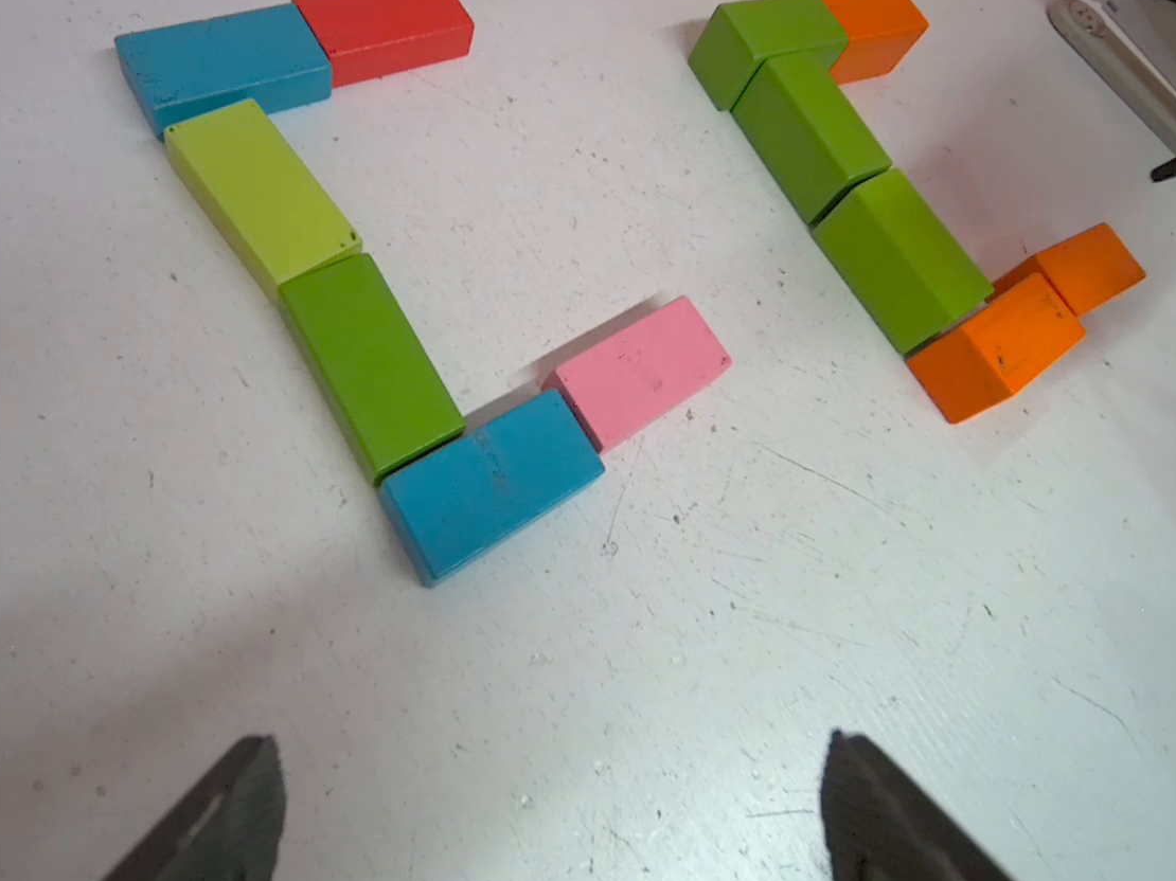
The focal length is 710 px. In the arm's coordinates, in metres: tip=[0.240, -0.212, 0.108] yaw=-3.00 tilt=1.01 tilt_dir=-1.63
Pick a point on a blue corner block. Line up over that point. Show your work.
Blue corner block: pixel (483, 485)
Spot straight below the gripper: (427, 786)
Error right in the image: about 0.008 m
Error up in the image: about 0.069 m
Image right, in the arm's axes = (cos(yaw), sin(yaw)) = (cos(-3.00), sin(-3.00)) = (-0.990, -0.141)
Image up, in the arm's axes = (-sin(yaw), cos(yaw)) = (0.141, -0.990)
Move = error right * image right + error up * image up = 0.008 * (-0.990, -0.141) + 0.069 * (0.141, -0.990) = (0.002, -0.069) m
Target = tip + move = (0.240, -0.212) + (0.002, -0.069) = (0.242, -0.281) m
Distance to move = sqrt(0.002^2 + (-0.069)^2) = 0.069 m
Lined up already (within 0.02 m)? 0.069 >= 0.02, so no
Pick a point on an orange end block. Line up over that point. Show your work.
Orange end block: pixel (1090, 269)
Spot straight below the gripper: (427, 786)
Error right in the image: about 0.261 m
Error up in the image: about 0.181 m
Image right, in the arm's axes = (cos(yaw), sin(yaw)) = (cos(-3.00), sin(-3.00)) = (-0.990, -0.141)
Image up, in the arm's axes = (-sin(yaw), cos(yaw)) = (0.141, -0.990)
Move = error right * image right + error up * image up = 0.261 * (-0.990, -0.141) + 0.181 * (0.141, -0.990) = (-0.233, -0.216) m
Target = tip + move = (0.240, -0.212) + (-0.233, -0.216) = (0.007, -0.428) m
Distance to move = sqrt((-0.233)^2 + (-0.216)^2) = 0.318 m
Lined up already (within 0.02 m)? 0.318 >= 0.02, so no
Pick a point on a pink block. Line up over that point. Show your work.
Pink block: pixel (645, 371)
Spot straight below the gripper: (427, 786)
Error right in the image: about 0.058 m
Error up in the image: about 0.110 m
Image right, in the arm's axes = (cos(yaw), sin(yaw)) = (cos(-3.00), sin(-3.00)) = (-0.990, -0.141)
Image up, in the arm's axes = (-sin(yaw), cos(yaw)) = (0.141, -0.990)
Move = error right * image right + error up * image up = 0.058 * (-0.990, -0.141) + 0.110 * (0.141, -0.990) = (-0.042, -0.117) m
Target = tip + move = (0.240, -0.212) + (-0.042, -0.117) = (0.198, -0.329) m
Distance to move = sqrt((-0.042)^2 + (-0.117)^2) = 0.124 m
Lined up already (within 0.02 m)? 0.124 >= 0.02, so no
